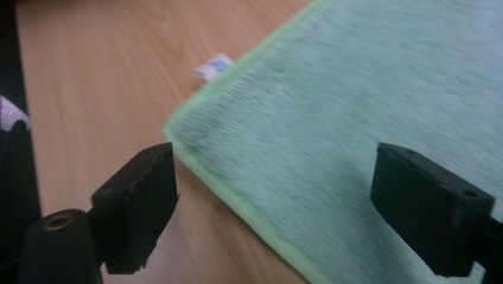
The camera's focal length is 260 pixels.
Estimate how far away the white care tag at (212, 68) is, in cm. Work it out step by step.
Real span ≈ 2.1 cm
Endpoints: (200, 77), (228, 57)
Span in pixels = √((228 − 200)² + (77 − 57)²) = 34 px
Depth = focal length × real span / span in pixels = 260 × 2.1 / 34 = 16.1 cm
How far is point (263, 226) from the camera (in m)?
0.092
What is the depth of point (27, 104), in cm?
16.2
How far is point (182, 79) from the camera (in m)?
0.155
